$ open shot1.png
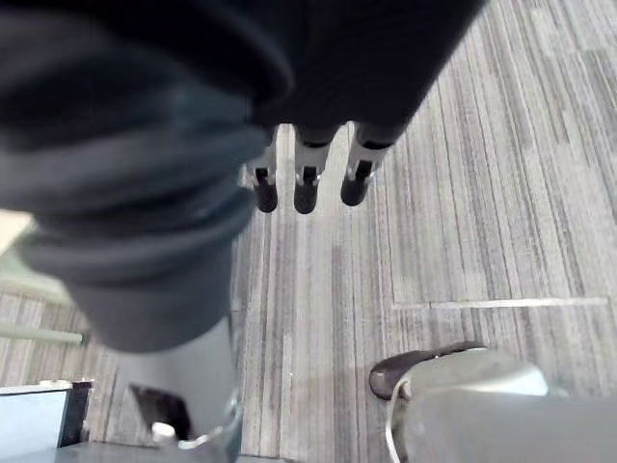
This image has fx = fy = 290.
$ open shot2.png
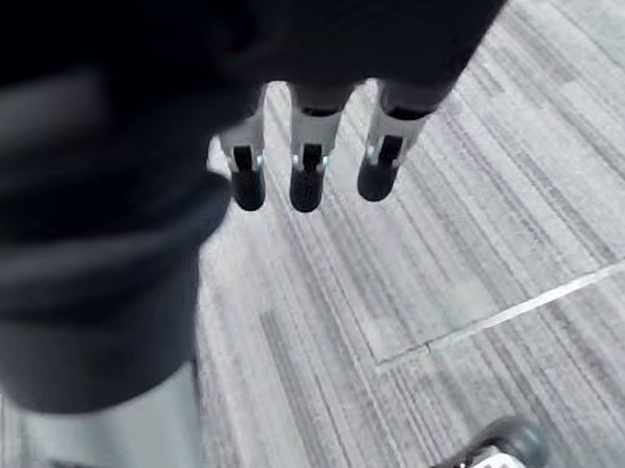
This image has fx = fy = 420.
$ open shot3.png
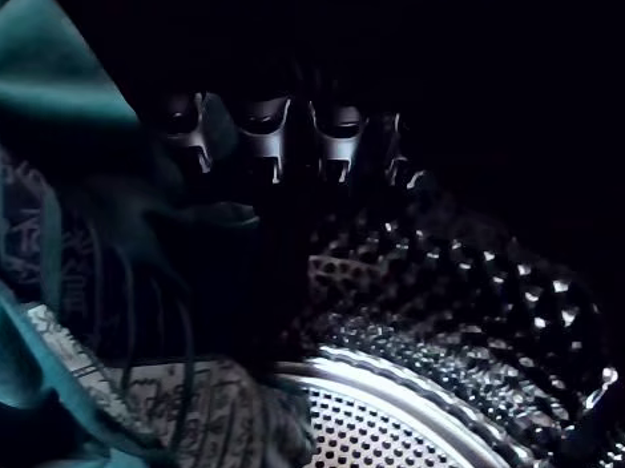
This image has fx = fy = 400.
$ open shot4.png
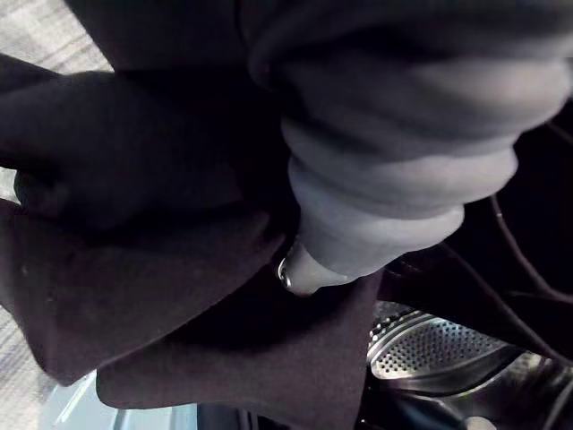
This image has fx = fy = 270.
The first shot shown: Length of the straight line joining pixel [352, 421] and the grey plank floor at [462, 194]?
43.5 cm.
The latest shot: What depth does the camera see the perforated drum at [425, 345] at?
59.8 cm.
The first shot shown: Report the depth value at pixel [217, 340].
7.1 cm.
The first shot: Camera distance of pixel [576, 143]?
48.7 cm.
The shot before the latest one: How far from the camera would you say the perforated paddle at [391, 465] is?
45.0 cm.
